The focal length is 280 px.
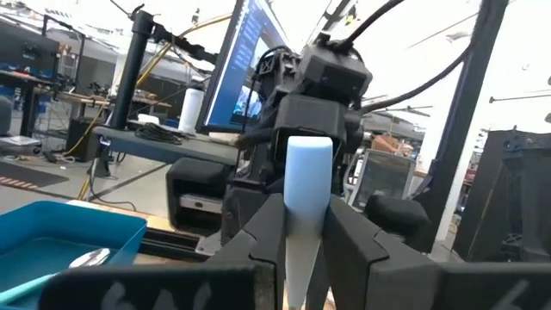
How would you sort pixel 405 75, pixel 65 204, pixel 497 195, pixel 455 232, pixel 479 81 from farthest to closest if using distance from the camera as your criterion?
pixel 405 75
pixel 455 232
pixel 497 195
pixel 479 81
pixel 65 204

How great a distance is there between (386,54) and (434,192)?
162.59 inches

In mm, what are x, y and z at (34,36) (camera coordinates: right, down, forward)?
(-2985, -1484, 3389)

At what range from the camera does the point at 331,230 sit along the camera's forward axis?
8.5cm

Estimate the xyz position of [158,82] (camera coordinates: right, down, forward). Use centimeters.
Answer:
(-195.3, -123.3, 454.9)

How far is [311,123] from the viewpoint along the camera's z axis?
0.585 feet

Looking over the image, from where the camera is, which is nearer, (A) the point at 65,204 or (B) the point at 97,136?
(A) the point at 65,204

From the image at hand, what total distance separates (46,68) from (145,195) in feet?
7.19

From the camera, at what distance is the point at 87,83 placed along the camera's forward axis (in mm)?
4267

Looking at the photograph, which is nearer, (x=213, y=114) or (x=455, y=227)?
(x=213, y=114)

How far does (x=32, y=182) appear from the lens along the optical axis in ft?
9.11

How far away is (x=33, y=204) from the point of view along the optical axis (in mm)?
458

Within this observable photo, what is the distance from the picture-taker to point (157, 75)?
4.53 meters

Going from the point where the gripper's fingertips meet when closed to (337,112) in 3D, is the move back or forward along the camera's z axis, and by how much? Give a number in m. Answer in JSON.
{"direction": "forward", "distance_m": 0.075}

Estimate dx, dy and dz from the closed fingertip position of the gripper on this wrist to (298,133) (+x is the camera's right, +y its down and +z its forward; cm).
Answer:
(0.3, -3.5, 6.9)

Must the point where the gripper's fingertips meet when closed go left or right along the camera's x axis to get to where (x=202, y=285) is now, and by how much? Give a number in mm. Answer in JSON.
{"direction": "left", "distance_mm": 20}

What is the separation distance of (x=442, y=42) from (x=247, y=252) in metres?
4.84

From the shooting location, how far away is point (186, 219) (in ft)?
0.73

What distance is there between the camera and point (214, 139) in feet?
4.26

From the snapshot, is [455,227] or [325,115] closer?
[325,115]

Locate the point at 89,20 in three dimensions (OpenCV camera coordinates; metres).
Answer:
(-2.875, -2.098, 4.214)

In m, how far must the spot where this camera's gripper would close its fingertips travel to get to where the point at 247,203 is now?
0.08

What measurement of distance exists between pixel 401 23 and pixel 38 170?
16.446ft

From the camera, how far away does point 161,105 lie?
4563 millimetres

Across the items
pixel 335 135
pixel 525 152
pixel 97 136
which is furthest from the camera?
pixel 97 136

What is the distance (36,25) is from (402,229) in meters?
5.59

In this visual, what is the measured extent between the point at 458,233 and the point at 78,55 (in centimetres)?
591.5
